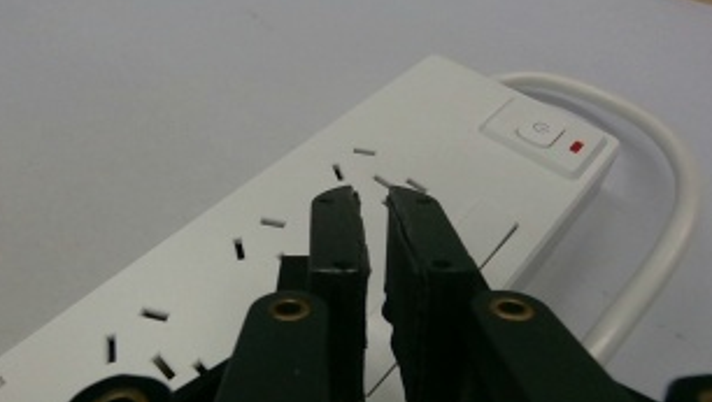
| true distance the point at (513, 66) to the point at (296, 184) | 14.8 cm. |
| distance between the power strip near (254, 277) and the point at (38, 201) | 10.7 cm. |
